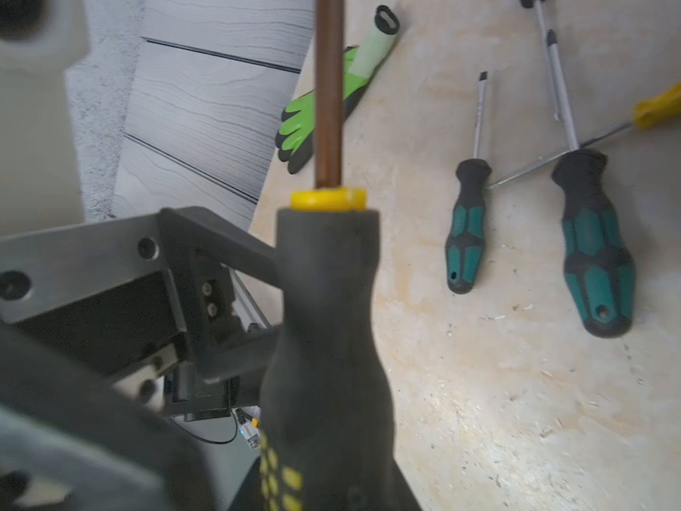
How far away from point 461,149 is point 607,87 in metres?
0.100

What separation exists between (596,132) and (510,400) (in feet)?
0.592

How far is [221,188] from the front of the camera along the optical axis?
1.995ft

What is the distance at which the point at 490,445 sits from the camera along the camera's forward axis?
0.240 m

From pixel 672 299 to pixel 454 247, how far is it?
0.121m

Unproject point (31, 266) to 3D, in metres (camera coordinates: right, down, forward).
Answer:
(-0.073, 0.002, 0.073)

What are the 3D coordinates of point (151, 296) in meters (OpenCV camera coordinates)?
(-0.063, 0.013, 0.104)

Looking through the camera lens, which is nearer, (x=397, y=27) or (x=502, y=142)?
(x=502, y=142)

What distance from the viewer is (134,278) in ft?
0.332

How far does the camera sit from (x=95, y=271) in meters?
0.089

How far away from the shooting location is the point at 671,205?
197 mm

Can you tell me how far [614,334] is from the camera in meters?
0.186

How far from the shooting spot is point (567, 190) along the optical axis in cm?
21.6

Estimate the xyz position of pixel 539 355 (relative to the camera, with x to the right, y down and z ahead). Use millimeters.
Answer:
(137, 65, 228)

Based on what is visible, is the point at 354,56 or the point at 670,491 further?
the point at 354,56

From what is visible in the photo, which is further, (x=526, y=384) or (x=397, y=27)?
(x=397, y=27)

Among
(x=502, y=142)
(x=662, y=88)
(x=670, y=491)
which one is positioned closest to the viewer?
(x=670, y=491)

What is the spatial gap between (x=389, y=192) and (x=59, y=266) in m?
0.311

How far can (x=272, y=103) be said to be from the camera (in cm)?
57.4

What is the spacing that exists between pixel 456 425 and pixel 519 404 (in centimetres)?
5.3

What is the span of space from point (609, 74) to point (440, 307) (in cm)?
18.8

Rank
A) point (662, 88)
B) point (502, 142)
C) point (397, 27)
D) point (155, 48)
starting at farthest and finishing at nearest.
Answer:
point (155, 48) → point (397, 27) → point (502, 142) → point (662, 88)

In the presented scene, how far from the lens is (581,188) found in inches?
8.20
